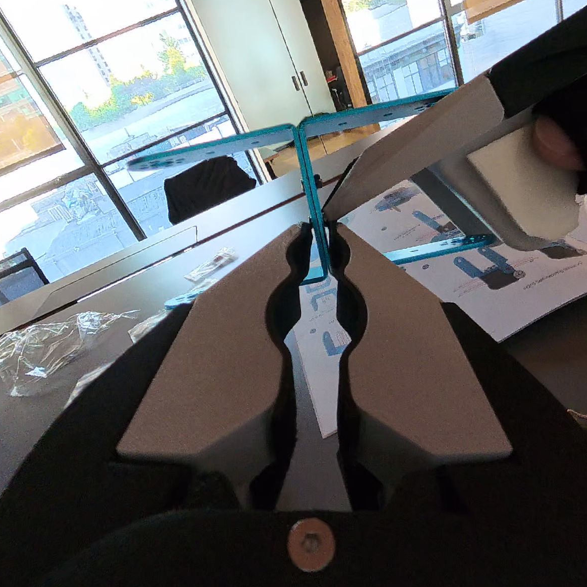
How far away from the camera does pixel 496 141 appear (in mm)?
119

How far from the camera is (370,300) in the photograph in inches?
3.74

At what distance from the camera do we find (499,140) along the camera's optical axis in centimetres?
11.8

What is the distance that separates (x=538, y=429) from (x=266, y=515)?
4.6 cm

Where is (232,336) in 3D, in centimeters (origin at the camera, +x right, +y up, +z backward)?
(-1.2, -0.9, -8.8)

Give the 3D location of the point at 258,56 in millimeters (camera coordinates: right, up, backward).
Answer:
(-233, 1655, -2705)

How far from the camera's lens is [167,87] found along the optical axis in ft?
10.567

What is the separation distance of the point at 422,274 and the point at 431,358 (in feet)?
0.732

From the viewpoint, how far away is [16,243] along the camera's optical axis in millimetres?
3487

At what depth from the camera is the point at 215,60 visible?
2.695 metres

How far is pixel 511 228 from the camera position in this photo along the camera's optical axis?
0.127 metres

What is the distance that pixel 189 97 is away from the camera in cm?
328.4

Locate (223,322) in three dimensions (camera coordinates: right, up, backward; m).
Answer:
(-0.015, -0.006, -0.092)

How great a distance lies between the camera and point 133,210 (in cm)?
357.5

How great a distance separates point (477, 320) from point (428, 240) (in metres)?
0.103
